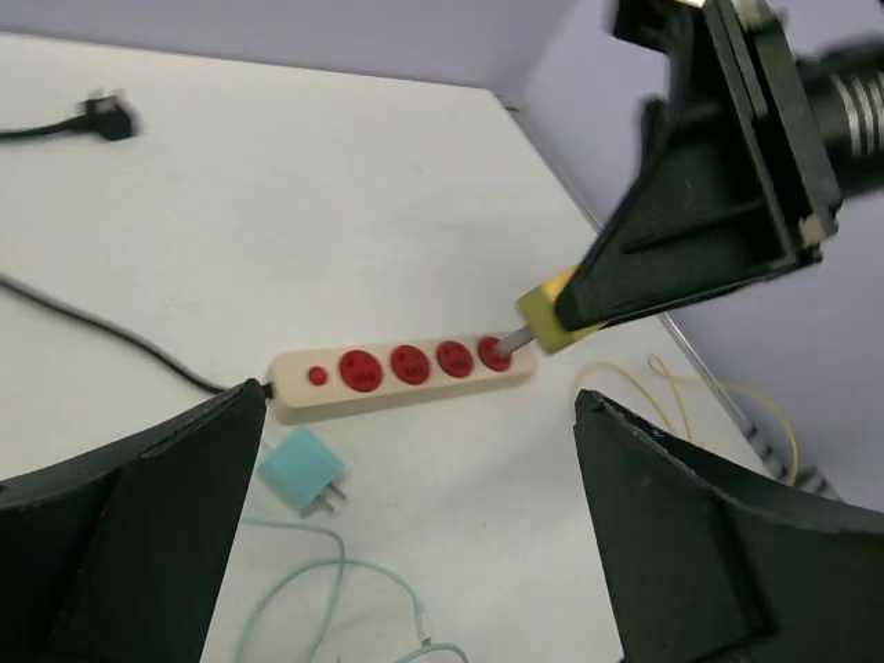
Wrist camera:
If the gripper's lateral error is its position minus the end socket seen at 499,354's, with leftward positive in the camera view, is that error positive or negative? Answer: Positive.
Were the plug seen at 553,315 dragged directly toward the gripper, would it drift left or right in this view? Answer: Left.
